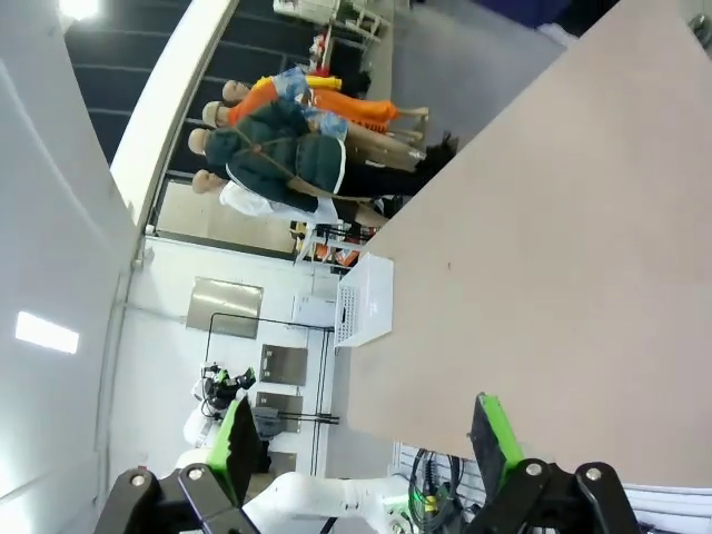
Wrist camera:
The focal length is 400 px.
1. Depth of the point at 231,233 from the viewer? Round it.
The point at 231,233 sits about 4.5 m away.
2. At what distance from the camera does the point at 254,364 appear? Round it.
4.1 m, roughly.
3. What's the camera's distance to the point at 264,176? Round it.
I'd say 2.1 m.
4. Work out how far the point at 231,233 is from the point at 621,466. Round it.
Around 4.5 m.
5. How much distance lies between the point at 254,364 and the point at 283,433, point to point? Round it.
Approximately 0.8 m.
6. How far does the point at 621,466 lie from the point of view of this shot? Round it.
Approximately 0.3 m.
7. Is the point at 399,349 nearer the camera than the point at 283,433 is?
yep
